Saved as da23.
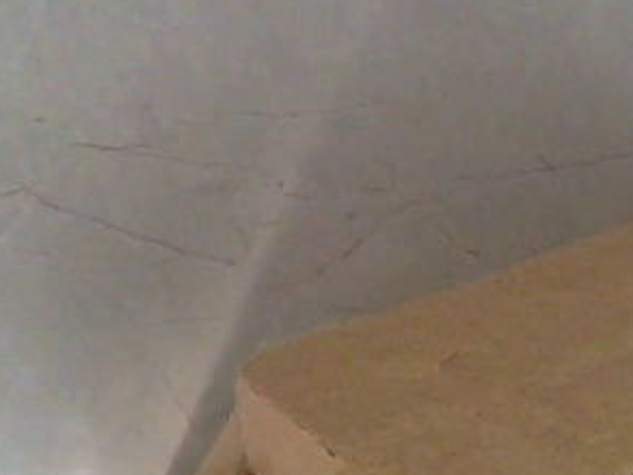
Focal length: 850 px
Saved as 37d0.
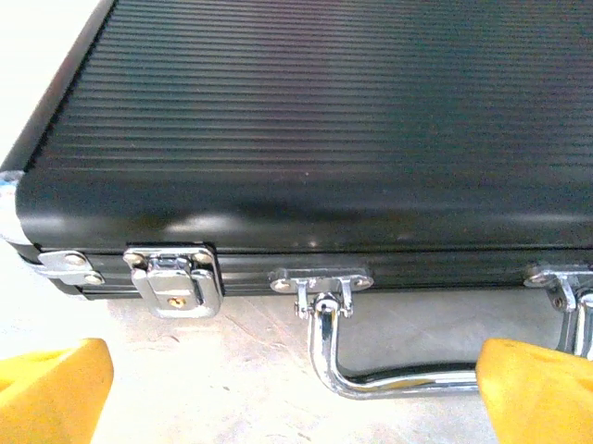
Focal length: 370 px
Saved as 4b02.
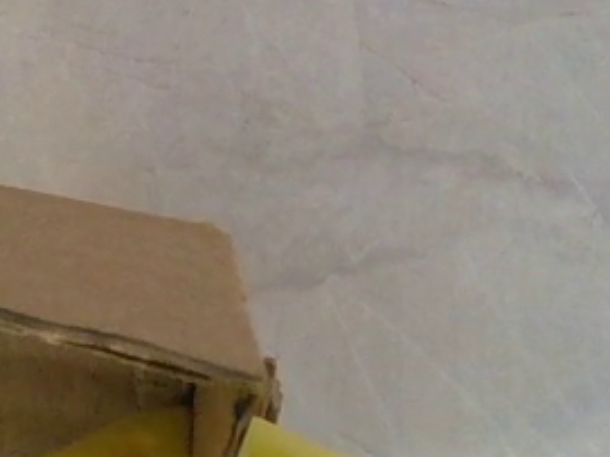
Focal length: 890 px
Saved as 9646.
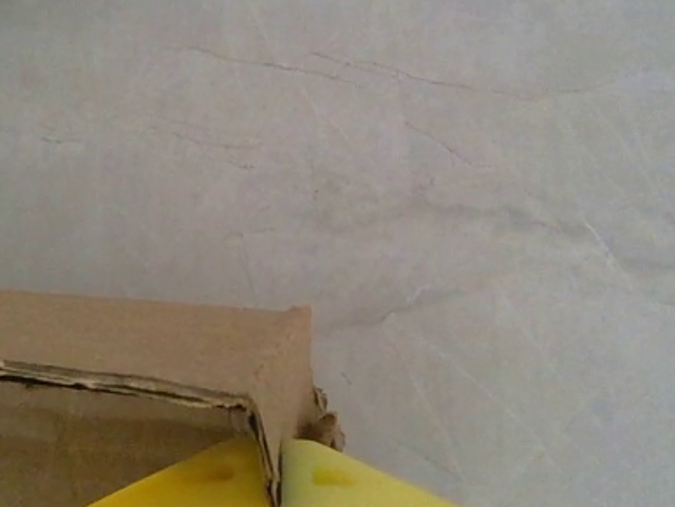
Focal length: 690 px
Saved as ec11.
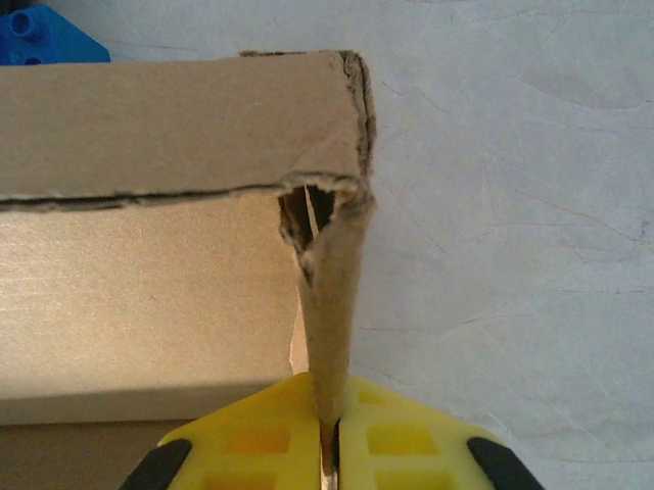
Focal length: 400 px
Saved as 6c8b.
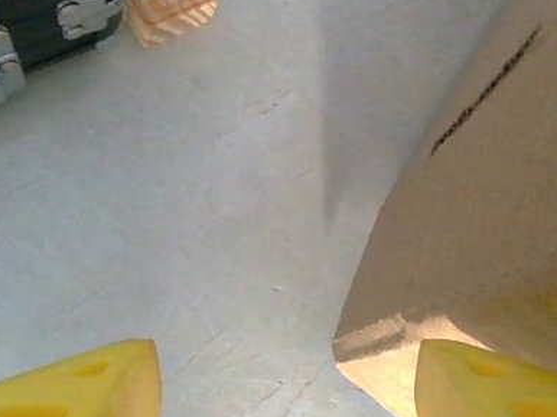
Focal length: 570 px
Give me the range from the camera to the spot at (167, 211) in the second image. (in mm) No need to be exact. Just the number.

101

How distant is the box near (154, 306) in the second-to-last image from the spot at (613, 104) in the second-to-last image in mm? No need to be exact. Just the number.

202

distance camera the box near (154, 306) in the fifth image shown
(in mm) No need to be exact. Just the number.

142

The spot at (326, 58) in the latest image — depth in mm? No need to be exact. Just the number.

220

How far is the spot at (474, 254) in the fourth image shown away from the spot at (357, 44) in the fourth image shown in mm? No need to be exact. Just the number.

81

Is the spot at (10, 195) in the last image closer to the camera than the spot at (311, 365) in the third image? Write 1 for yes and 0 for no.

1

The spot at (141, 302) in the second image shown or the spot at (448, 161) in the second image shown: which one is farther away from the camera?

spot at (141, 302) in the second image shown

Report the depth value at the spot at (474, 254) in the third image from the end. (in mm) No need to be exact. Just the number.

228

